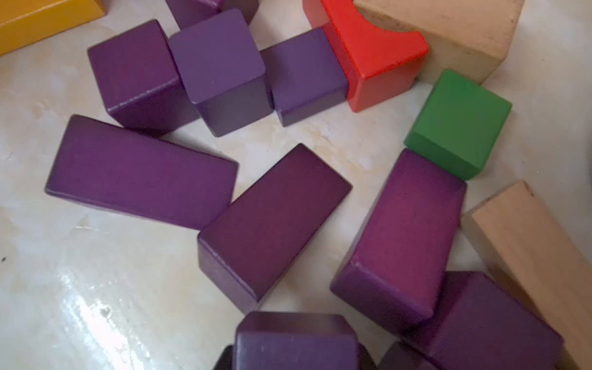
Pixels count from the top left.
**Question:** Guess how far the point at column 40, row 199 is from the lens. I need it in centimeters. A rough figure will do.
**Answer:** about 14 centimeters

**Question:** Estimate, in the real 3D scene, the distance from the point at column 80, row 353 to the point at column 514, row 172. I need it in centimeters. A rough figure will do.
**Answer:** about 19 centimeters

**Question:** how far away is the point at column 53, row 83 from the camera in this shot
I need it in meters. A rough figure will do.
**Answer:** about 0.15 meters

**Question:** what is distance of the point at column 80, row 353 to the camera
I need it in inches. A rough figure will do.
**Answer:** about 5 inches

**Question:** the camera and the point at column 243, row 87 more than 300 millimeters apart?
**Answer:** no

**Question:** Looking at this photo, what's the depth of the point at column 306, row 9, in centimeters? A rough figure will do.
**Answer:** about 15 centimeters

